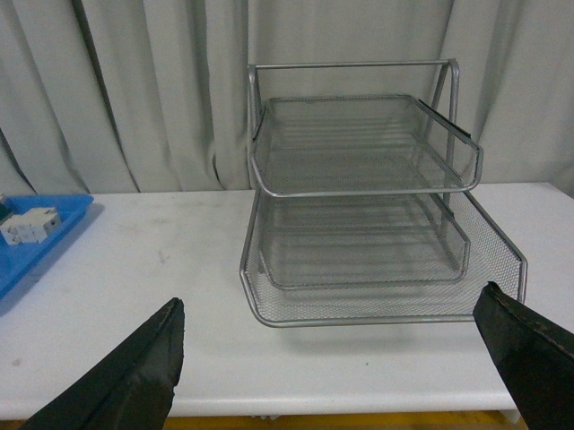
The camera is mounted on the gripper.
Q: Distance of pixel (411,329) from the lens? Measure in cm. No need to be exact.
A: The depth of pixel (411,329) is 43cm.
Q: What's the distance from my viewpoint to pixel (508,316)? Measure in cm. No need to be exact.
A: Looking through the camera, pixel (508,316) is about 9cm away.
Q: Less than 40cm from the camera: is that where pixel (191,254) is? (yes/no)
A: No
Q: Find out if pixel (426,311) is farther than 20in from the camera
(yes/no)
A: No
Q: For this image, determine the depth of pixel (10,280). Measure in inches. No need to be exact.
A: In this image, the depth of pixel (10,280) is roughly 19in.
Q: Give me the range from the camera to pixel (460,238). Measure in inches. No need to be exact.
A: The range from the camera to pixel (460,238) is 17in.
